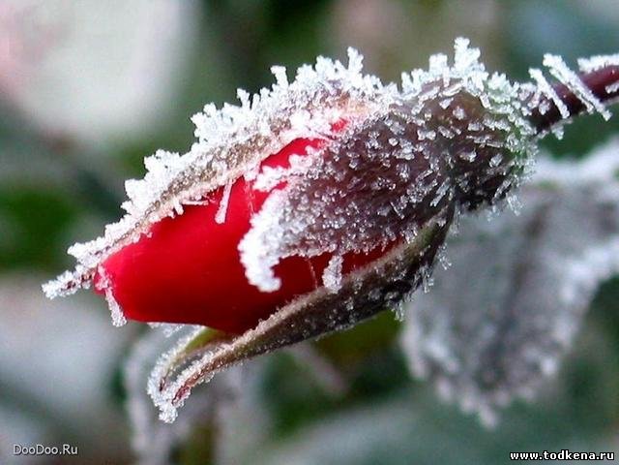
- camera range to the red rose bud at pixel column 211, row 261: 0.08 m.
